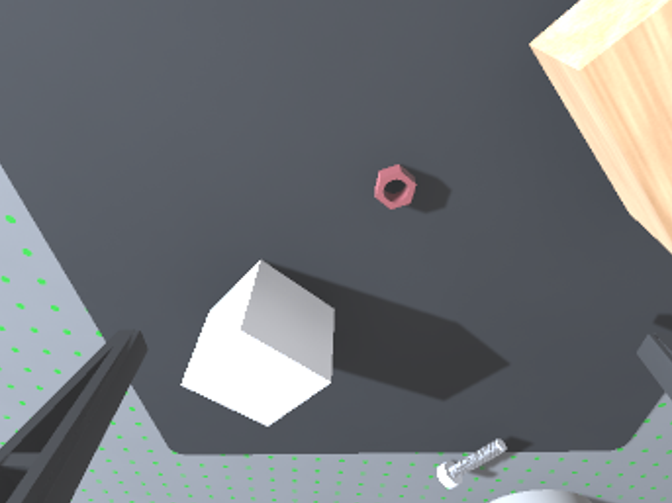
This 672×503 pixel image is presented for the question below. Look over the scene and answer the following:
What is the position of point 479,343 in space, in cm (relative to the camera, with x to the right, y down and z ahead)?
(7.1, 4.6, 19.9)

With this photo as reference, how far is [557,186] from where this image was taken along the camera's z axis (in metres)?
0.15

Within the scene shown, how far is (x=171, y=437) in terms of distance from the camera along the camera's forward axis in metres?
0.26

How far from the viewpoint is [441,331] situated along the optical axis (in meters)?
0.20

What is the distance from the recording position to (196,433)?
0.828ft

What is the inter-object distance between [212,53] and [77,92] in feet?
0.16

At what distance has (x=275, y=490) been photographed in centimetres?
29.5

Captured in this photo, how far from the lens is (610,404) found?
224 mm

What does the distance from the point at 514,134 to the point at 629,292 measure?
9.7 cm

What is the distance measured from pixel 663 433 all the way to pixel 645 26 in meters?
0.25

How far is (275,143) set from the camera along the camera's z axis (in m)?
0.15

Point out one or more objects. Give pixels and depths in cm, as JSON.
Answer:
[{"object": "bolt", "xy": [455, 470], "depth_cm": 25.3}, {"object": "block", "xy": [263, 347], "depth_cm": 14.5}, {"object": "nut", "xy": [398, 196], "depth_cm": 15.3}]

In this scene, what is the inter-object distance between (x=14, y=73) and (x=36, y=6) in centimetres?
2.3

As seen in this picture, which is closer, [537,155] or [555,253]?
[537,155]

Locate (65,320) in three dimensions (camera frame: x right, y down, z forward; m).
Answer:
(-0.130, 0.034, 0.199)

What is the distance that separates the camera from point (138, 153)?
5.91 inches
